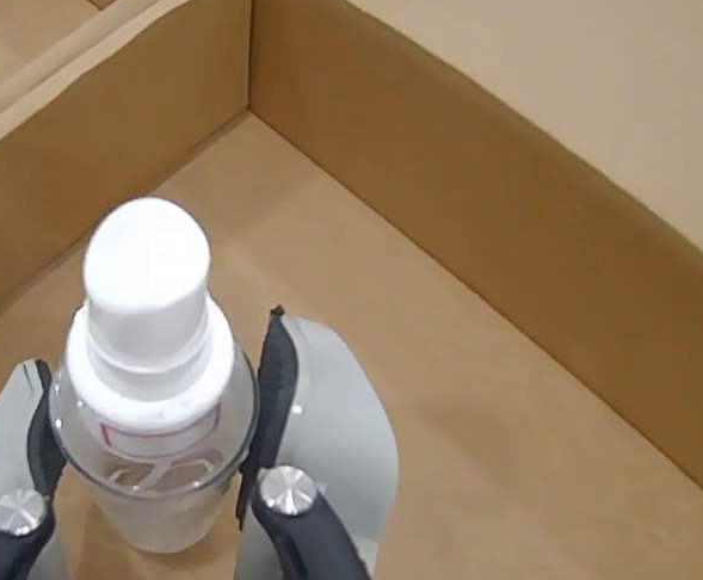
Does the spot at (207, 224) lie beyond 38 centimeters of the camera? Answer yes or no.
no
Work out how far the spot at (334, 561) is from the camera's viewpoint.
Its depth is about 7.8 centimeters.
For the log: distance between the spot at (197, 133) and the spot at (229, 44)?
Around 3.5 centimeters, point to point.
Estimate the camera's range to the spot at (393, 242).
Around 23.3 centimeters.
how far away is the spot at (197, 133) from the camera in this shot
It's 22.8 centimeters away.
